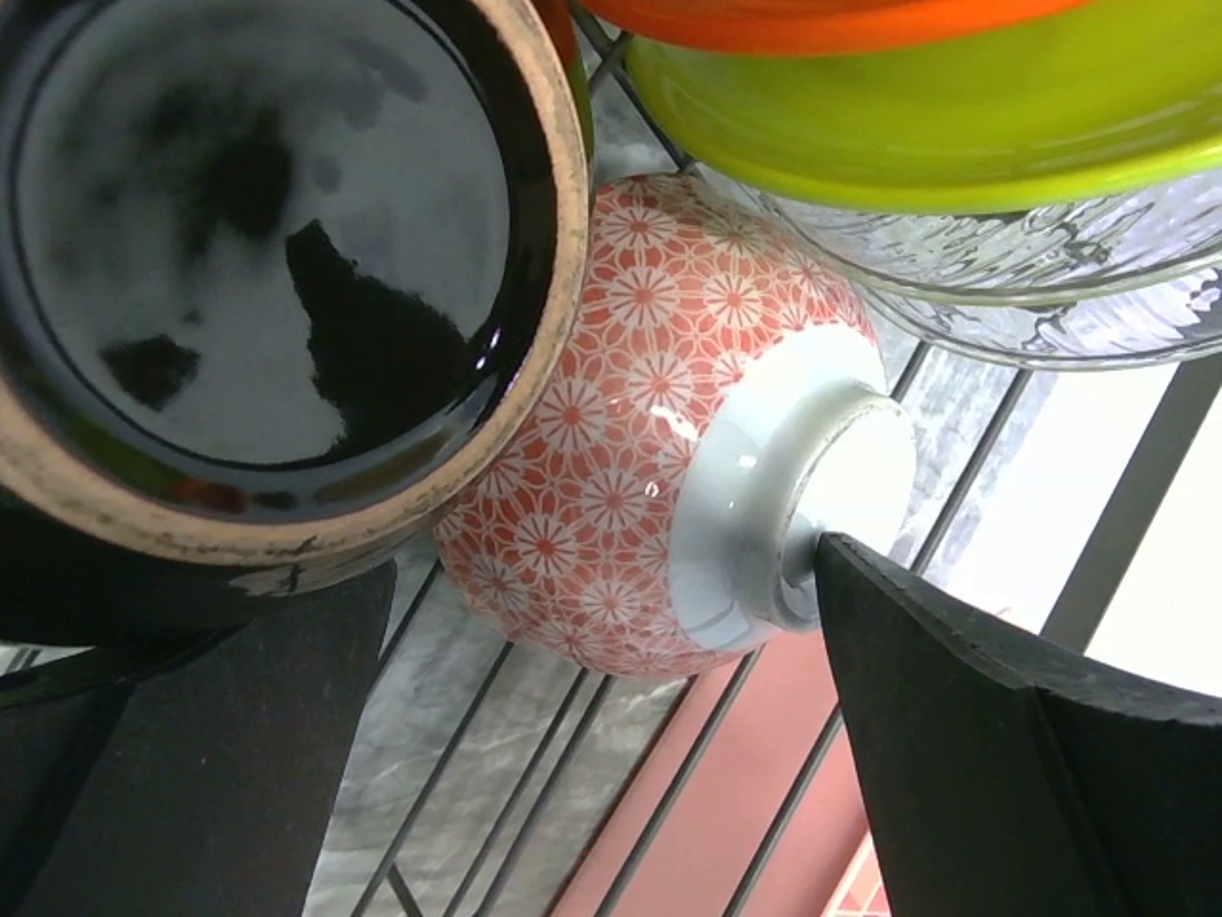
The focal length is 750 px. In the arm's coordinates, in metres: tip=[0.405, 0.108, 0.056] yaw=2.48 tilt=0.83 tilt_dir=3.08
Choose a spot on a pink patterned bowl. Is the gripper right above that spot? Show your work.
Pink patterned bowl: pixel (715, 425)
Spot straight below the gripper: (599, 547)
Offset right in the image ≈ 0.009 m
Offset up in the image ≈ 0.031 m
Image right, in the arm's axes = (cos(yaw), sin(yaw)) = (cos(2.48), sin(2.48)) = (-0.789, 0.614)
Image up, in the arm's axes = (-sin(yaw), cos(yaw)) = (-0.614, -0.789)
Move = offset right · image right + offset up · image up = 0.009 · (-0.789, 0.614) + 0.031 · (-0.614, -0.789) = (-0.026, -0.019) m
Target = tip + move = (0.405, 0.108) + (-0.026, -0.019) = (0.379, 0.089) m
Distance to move = √((-0.026)² + (-0.019)²) = 0.032 m
Lined up (within 0.02 m)? 0.032 ≥ 0.02, so no
